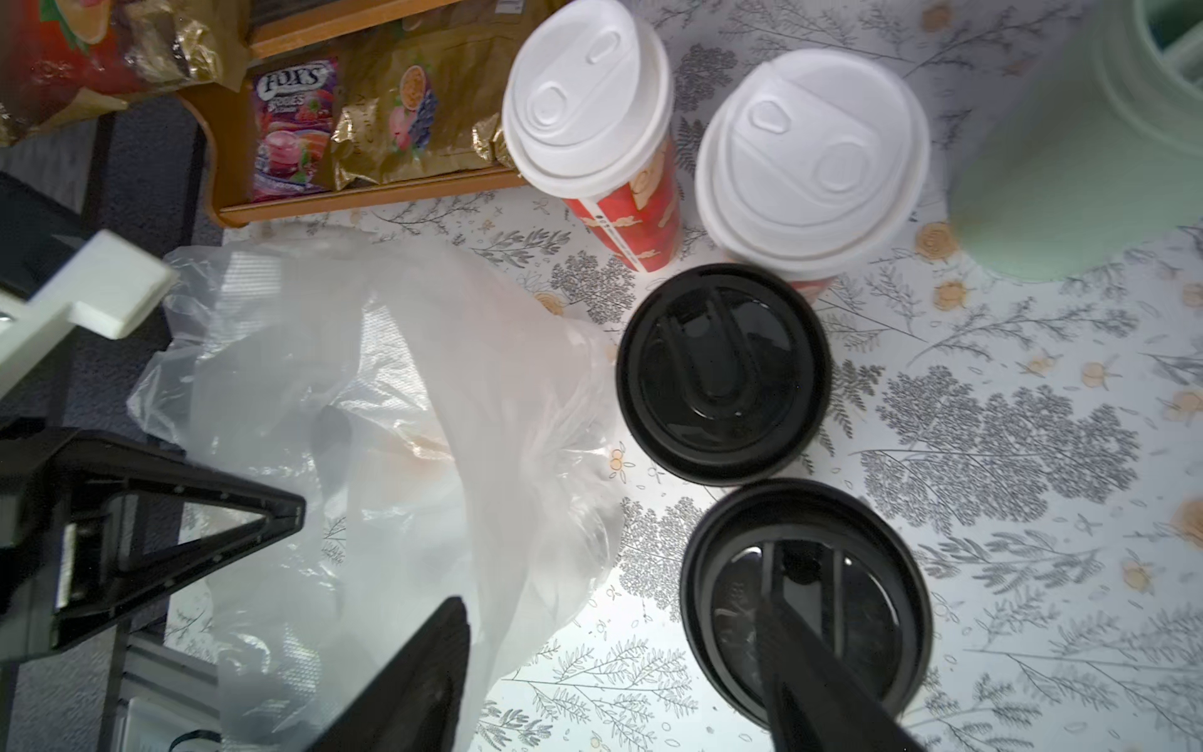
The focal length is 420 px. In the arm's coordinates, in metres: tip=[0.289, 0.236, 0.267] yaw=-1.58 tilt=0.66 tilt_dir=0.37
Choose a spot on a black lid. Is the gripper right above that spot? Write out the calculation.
Black lid: at (854, 588)
Spot straight below the gripper: (695, 494)
Offset right in the image ≈ 0.067 m
Offset up in the image ≈ -0.008 m
Image right, in the arm's axes = (cos(yaw), sin(yaw)) = (cos(-1.58), sin(-1.58)) = (-0.009, -1.000)
Image up, in the arm's axes = (-sin(yaw), cos(yaw)) = (1.000, -0.009)
Move = offset right × image right + offset up × image up = 0.067 × (-0.009, -1.000) + (-0.008) × (1.000, -0.009) = (-0.009, -0.067) m
Target = tip + move = (0.289, 0.236) + (-0.009, -0.067) = (0.280, 0.169) m
Length of the move = √((-0.009)² + (-0.067)²) = 0.068 m
Lined up (within 0.02 m)? 0.068 ≥ 0.02, so no
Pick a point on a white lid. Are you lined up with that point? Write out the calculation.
White lid: at (586, 108)
Spot straight below the gripper: (695, 494)
Offset right in the image ≈ -0.034 m
Offset up in the image ≈ 0.185 m
Image right, in the arm's axes = (cos(yaw), sin(yaw)) = (cos(-1.58), sin(-1.58)) = (-0.009, -1.000)
Image up, in the arm's axes = (-sin(yaw), cos(yaw)) = (1.000, -0.009)
Move = offset right × image right + offset up × image up = -0.034 × (-0.009, -1.000) + 0.185 × (1.000, -0.009) = (0.185, 0.032) m
Target = tip + move = (0.289, 0.236) + (0.185, 0.032) = (0.474, 0.268) m
Length of the move = √(0.185² + 0.032²) = 0.188 m
Lined up (within 0.02 m)? 0.188 ≥ 0.02, so no
